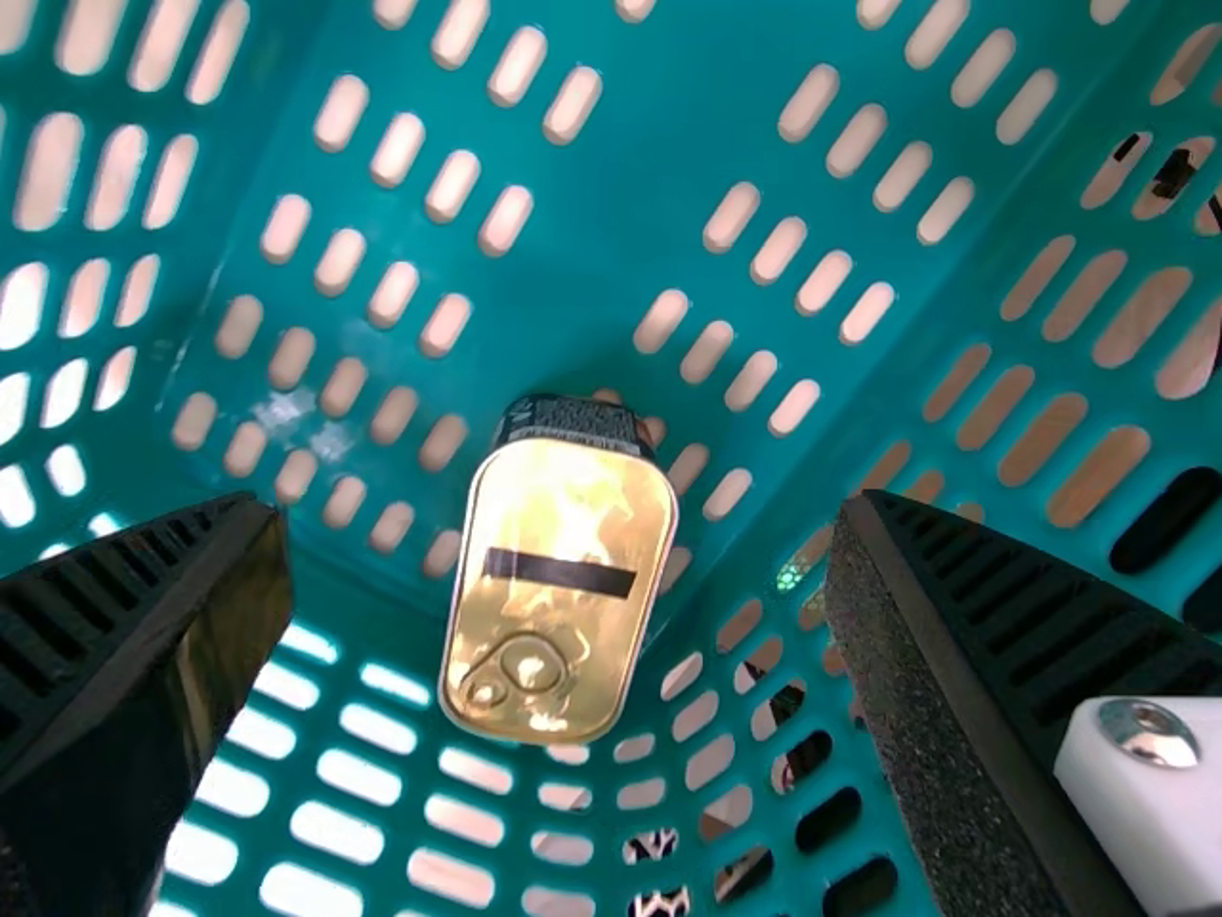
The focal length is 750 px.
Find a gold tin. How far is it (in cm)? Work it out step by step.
Pixel: (558, 610)
Endpoints: (534, 744), (590, 399)
Size in the image = √((590 − 534)² + (744 − 399)²) = 350 px
Actual size ≈ 10.7 cm
Distance from the camera = focal length × actual size ÷ size in the image = 750 × 10.7 ÷ 350 = 22.9 cm
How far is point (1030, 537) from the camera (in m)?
0.166
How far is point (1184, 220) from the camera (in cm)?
16.5
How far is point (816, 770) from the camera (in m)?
0.184
